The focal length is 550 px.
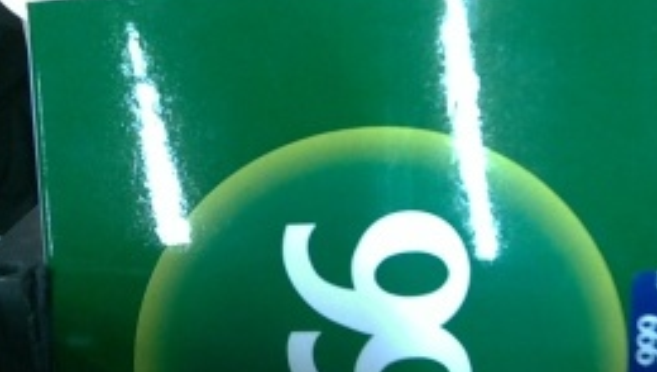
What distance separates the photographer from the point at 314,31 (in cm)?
6.4

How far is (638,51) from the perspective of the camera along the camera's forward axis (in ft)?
0.216

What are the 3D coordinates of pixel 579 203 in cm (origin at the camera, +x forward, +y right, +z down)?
(6.8, 3.0, 0.2)

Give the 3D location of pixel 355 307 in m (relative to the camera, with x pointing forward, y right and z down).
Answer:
(0.068, 0.003, 0.015)

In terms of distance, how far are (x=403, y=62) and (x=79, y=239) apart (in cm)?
4.5

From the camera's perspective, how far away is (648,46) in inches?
2.59

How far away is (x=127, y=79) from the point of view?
64 millimetres

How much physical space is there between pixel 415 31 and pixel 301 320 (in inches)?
1.46

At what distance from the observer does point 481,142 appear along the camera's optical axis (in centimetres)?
6.6

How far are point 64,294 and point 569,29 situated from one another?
70mm

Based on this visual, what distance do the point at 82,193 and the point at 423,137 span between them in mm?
42

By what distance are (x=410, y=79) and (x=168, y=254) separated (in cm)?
3.6

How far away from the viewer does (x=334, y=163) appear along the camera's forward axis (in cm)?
6.5

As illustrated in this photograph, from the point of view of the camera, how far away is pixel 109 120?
0.213 ft

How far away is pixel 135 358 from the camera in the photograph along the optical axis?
0.069 meters

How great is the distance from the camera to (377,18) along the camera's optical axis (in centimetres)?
6.3

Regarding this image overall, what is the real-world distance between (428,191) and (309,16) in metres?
0.025

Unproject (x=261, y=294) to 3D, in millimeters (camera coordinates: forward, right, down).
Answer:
(67, -8, 13)
